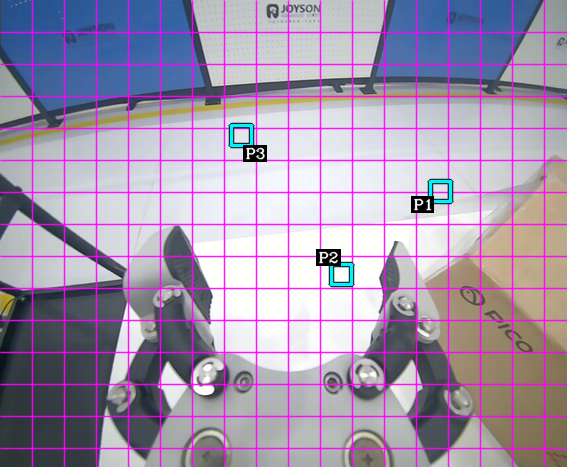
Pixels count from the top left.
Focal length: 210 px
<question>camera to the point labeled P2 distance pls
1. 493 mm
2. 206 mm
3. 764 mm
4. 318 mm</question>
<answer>4. 318 mm</answer>
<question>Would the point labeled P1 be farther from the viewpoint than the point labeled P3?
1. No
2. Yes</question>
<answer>1. No</answer>
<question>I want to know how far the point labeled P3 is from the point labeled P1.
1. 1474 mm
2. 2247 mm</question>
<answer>1. 1474 mm</answer>
